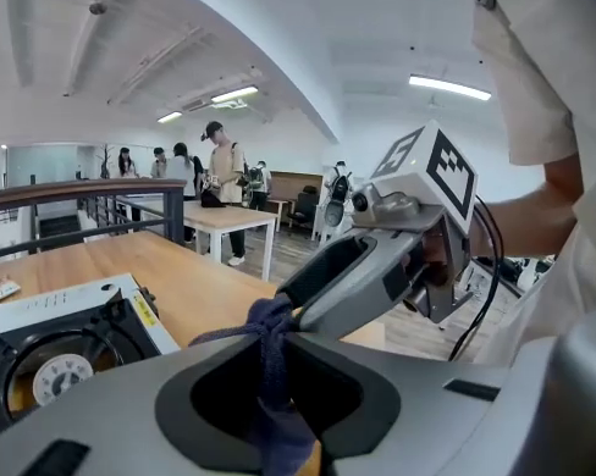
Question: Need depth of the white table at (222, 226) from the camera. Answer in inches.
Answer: 43.0 inches

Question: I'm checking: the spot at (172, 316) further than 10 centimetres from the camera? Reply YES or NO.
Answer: YES

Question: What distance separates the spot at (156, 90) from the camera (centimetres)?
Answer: 299.2 centimetres

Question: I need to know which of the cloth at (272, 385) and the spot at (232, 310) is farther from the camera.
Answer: the spot at (232, 310)

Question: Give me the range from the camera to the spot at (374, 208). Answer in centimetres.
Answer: 15.6 centimetres

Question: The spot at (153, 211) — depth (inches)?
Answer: 42.1 inches

